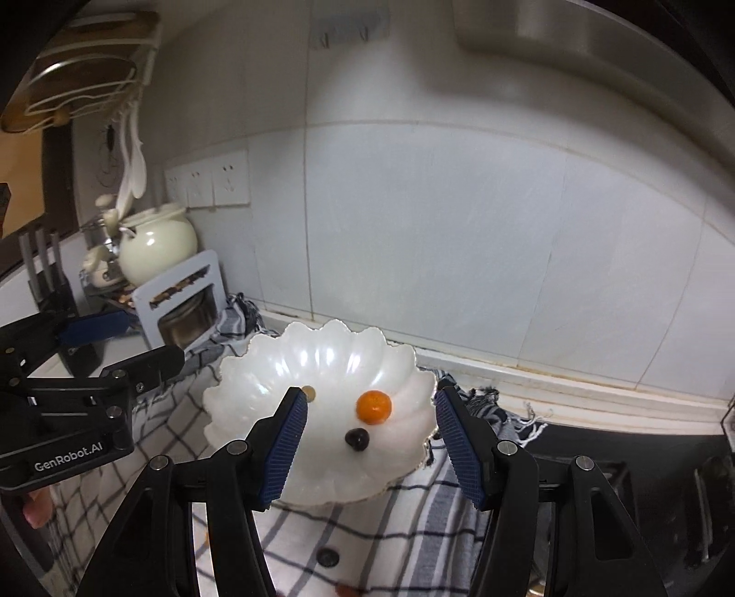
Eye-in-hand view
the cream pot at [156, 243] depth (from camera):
14.0 inches.
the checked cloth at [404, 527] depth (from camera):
9.3 inches.
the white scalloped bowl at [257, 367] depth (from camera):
15.0 inches.
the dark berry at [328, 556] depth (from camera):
7.8 inches.
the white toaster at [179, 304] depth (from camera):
15.4 inches.
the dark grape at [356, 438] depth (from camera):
12.2 inches.
